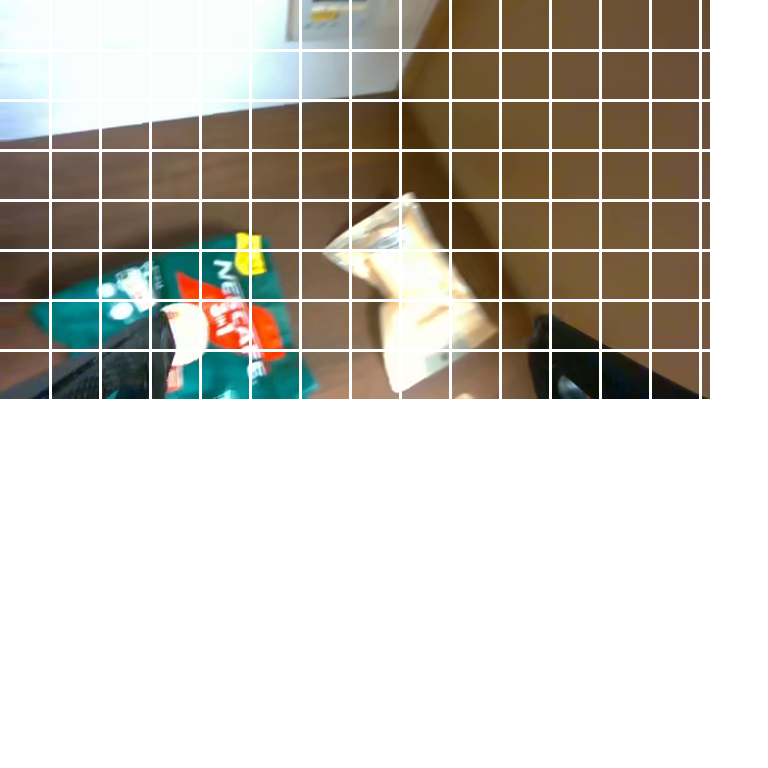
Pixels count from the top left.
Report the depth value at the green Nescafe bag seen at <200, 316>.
around 345mm
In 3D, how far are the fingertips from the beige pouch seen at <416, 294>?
around 404mm
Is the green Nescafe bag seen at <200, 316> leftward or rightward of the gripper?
left
